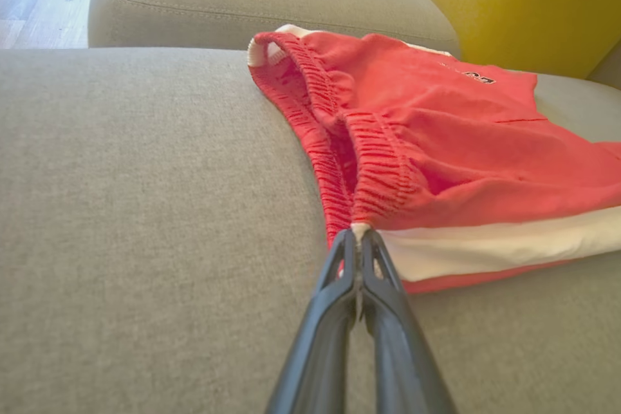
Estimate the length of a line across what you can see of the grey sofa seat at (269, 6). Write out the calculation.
Real size ≈ 52.6 cm
Edges: (91, 2), (439, 11)
Size in pixels = √((439 - 91)² + (11 - 2)²) = 348 px
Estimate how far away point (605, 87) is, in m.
0.507
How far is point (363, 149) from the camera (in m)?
0.124
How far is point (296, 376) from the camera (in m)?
0.059
